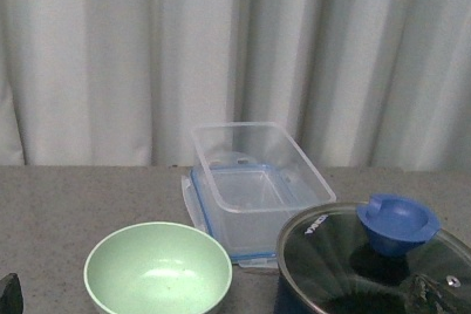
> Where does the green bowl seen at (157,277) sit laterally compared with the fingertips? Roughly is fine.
Left by 2 centimeters.
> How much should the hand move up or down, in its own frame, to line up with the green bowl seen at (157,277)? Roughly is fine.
Down by 26 centimeters.
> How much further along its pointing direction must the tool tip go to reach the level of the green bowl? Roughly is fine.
30 centimeters.
